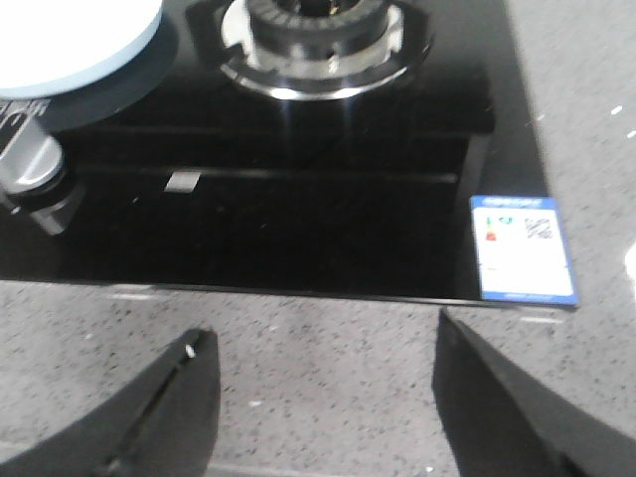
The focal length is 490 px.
Q1. Tell me: the spot at (560,255) or the spot at (149,96), which is nearer the camera?
A1. spot at (560,255)

Q2. Can you see whether the spot at (302,110) or the spot at (183,375) is farther from the camera?
A2. spot at (302,110)

Q3. From the camera, how far is the spot at (19,35) in inches? Round it.
A3. 16

